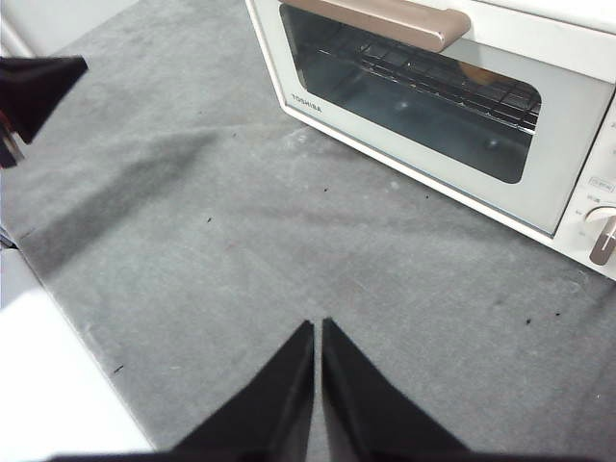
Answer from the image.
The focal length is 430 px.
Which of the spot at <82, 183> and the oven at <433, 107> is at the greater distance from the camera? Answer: Measured from the camera, the farther of the spot at <82, 183> and the oven at <433, 107> is the spot at <82, 183>.
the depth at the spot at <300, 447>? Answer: From the lens, the spot at <300, 447> is about 96 millimeters away.
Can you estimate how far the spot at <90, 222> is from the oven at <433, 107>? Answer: The 3D distance between the oven at <433, 107> and the spot at <90, 222> comes to 382 millimeters.
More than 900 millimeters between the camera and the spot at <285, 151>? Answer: No.
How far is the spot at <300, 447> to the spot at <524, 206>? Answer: distance from the spot at <300, 447> to the spot at <524, 206> is roughly 282 millimeters
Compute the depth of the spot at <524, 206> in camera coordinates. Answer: Judging by eye, the spot at <524, 206> is 321 millimeters from the camera.
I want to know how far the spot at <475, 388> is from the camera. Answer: From the lens, the spot at <475, 388> is about 307 millimeters away.
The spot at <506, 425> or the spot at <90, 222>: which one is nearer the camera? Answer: Looking at the spot at <506, 425> and the spot at <90, 222>, the camera sits closer to the spot at <506, 425>.
